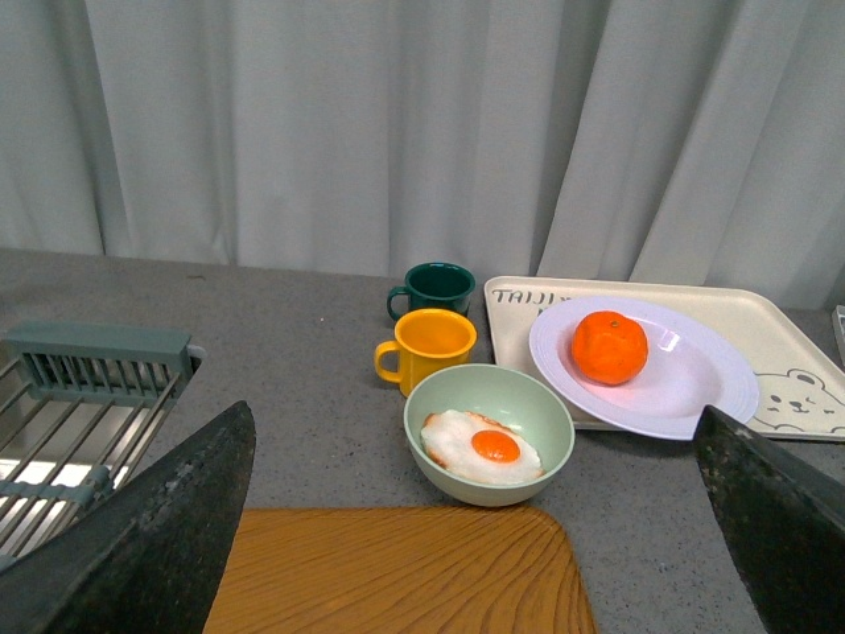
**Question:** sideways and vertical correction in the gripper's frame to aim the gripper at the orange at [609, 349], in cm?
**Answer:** right 17.3cm, down 21.0cm

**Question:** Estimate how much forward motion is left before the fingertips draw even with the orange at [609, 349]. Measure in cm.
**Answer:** 35.3cm

